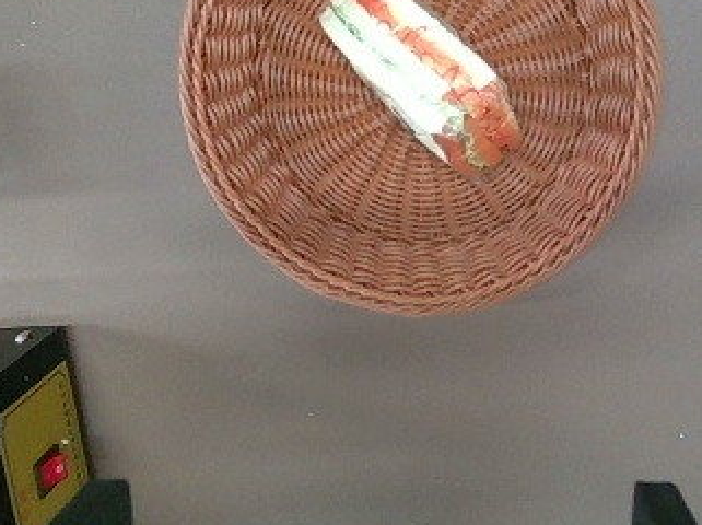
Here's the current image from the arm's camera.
Prompt: The basket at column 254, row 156: lateral and vertical shift needed to align the TCP? Reply in plain English.
Response: Aligning the claw with the basket in the gripper's own frame takes 0.116 metres left and 0.030 metres up.

Prompt: How far are the fingers' ends from the sandwich? Reply in plain English.
Response: The distance separating the sandwich from the fingertips is 0.331 metres.

Prompt: Determine if the end effector, advanced 0.7 metres along its pointing direction, would still be short of the basket.
Response: no

